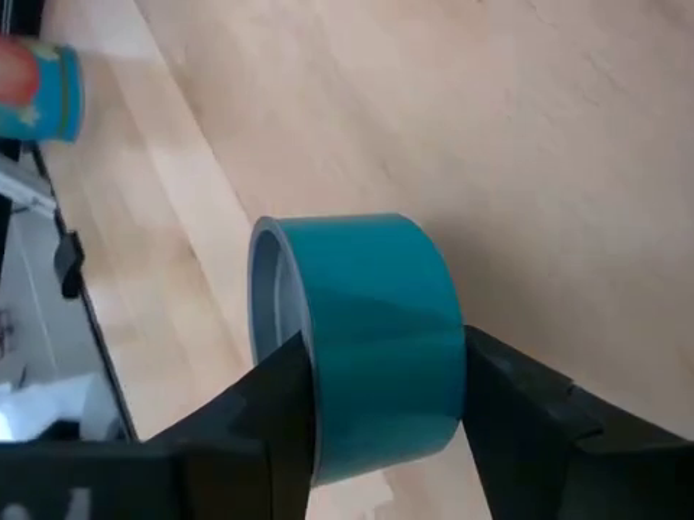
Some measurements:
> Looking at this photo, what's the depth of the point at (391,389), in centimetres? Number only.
8.6
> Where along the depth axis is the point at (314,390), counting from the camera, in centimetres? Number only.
8.5
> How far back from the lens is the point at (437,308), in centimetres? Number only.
9.1
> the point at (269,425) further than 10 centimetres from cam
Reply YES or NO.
NO
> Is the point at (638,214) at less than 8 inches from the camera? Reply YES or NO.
YES
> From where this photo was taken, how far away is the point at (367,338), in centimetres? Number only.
8.6
